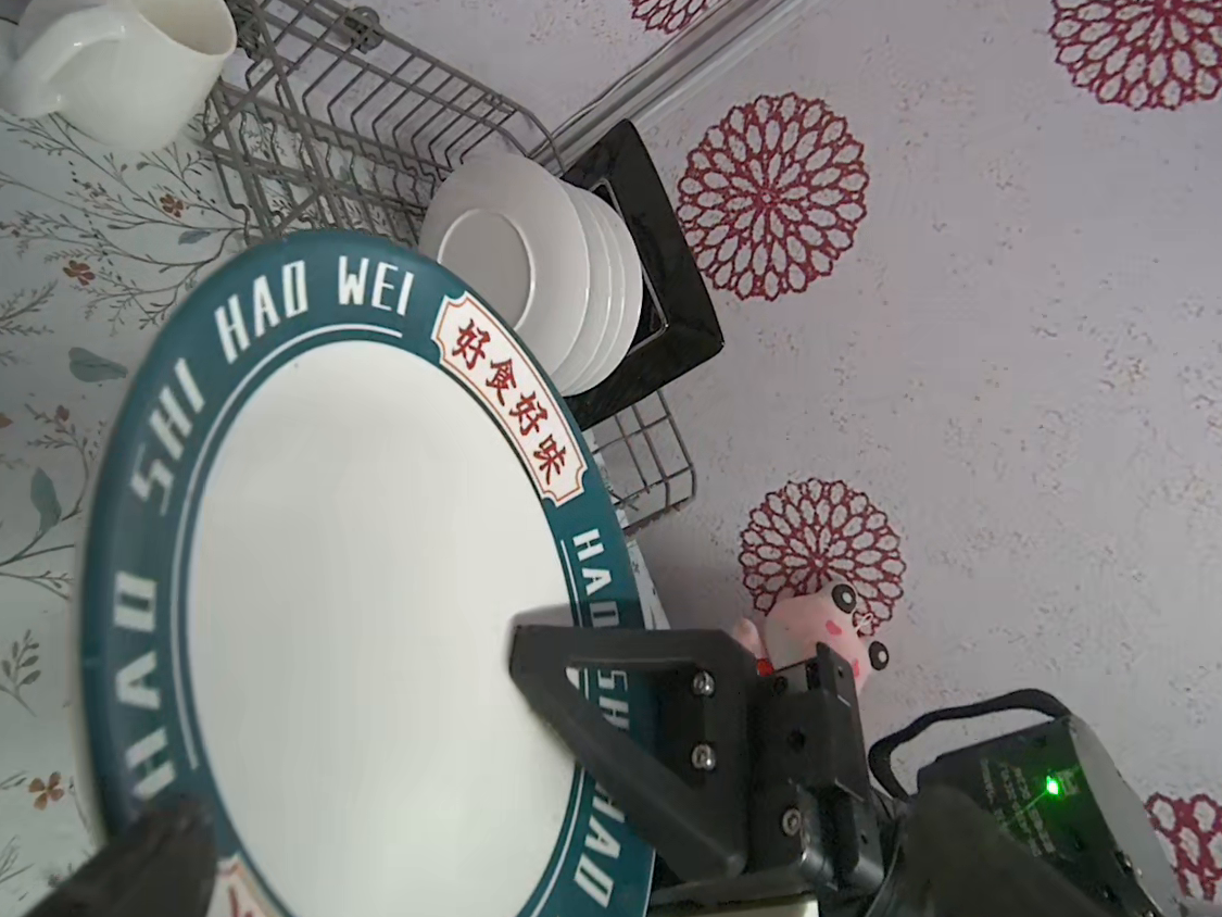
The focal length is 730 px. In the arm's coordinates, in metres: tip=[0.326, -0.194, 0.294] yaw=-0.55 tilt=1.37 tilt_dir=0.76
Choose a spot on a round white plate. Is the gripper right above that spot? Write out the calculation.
Round white plate: pixel (366, 615)
Spot straight below the gripper: (302, 901)
Offset right in the picture ≈ 0.004 m
Offset up in the picture ≈ 0.053 m
Picture right, in the arm's axes = (cos(yaw), sin(yaw)) = (cos(-0.55), sin(-0.55)) = (0.853, -0.523)
Picture up, in the arm's axes = (-sin(yaw), cos(yaw)) = (0.523, 0.853)
Move = offset right · picture right + offset up · picture up = 0.004 · (0.853, -0.523) + 0.053 · (0.523, 0.853) = (0.031, 0.043) m
New position = tip + move = (0.326, -0.194) + (0.031, 0.043) = (0.357, -0.151) m
Length of the move = √(0.031² + 0.043²) = 0.053 m
Lined up (within 0.02 m)? 0.053 ≥ 0.02, so no
